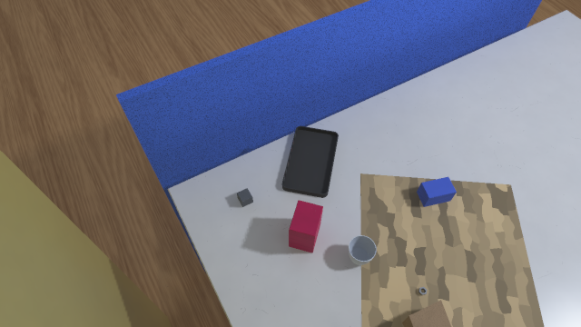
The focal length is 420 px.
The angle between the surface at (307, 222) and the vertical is 90°.
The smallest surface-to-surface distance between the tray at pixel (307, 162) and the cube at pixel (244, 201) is 67 millimetres.
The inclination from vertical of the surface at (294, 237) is 0°.
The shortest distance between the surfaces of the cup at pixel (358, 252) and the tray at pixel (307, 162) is 116 millimetres.
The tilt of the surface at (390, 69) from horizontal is 90°.
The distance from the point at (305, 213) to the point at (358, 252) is 134 millimetres.
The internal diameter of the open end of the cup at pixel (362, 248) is 47 millimetres.
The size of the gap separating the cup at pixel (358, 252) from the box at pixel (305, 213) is 61 millimetres.
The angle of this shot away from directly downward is 33°.
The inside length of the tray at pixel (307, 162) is 159 millimetres.
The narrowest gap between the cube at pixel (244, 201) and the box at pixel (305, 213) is 96 millimetres.
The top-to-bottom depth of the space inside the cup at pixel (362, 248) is 39 millimetres.
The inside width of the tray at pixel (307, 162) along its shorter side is 92 millimetres.
